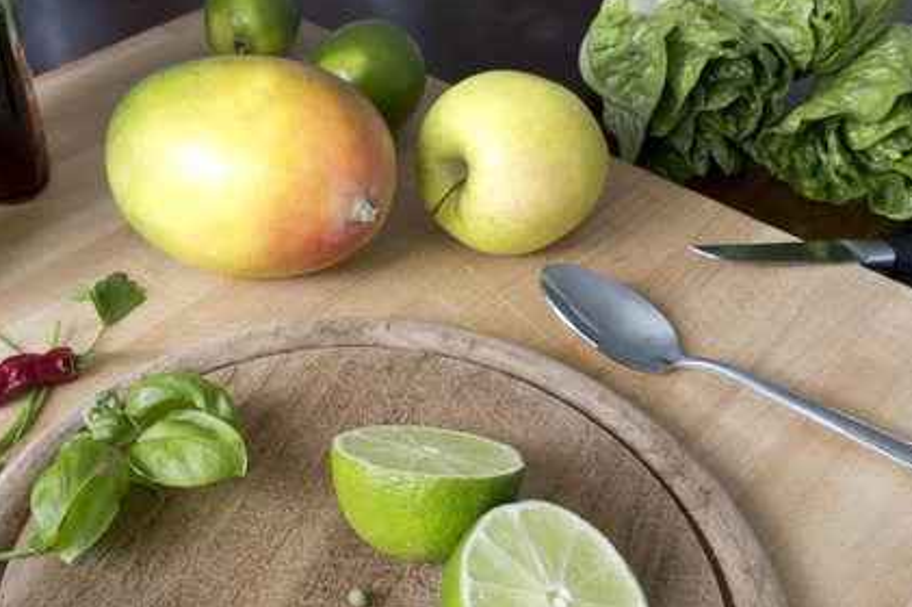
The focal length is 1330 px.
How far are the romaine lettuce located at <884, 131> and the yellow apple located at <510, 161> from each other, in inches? 7.5 in
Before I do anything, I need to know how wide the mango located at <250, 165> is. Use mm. Looks like 82 mm.
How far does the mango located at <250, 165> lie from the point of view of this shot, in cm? Close to 48.6 cm.
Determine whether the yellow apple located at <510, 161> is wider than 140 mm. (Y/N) N
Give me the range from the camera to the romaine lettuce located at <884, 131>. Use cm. That's 58.5 cm.
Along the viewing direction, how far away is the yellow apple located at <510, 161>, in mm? Estimated at 514 mm.
